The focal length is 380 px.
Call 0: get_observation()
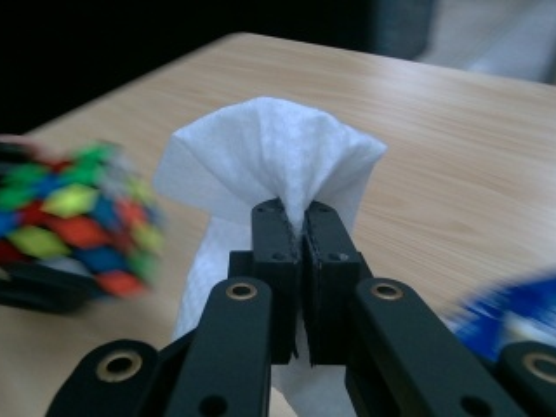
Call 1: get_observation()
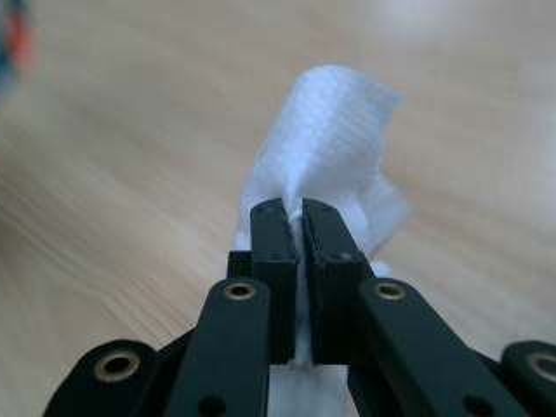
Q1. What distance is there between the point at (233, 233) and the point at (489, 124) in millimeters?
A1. 127

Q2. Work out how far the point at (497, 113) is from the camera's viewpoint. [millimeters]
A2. 180

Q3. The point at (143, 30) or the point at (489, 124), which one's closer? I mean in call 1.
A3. point at (489, 124)

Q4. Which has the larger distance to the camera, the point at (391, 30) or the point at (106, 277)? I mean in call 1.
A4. point at (391, 30)

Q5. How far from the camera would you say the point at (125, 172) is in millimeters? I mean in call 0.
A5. 193

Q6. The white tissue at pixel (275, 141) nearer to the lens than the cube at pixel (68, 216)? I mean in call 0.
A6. Yes.

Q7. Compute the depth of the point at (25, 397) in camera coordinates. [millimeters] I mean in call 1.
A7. 126

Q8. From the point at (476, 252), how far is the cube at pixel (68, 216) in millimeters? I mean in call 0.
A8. 243

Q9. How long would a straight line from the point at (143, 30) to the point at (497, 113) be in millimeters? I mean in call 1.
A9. 243

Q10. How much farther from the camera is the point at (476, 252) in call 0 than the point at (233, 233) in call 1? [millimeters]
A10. 99

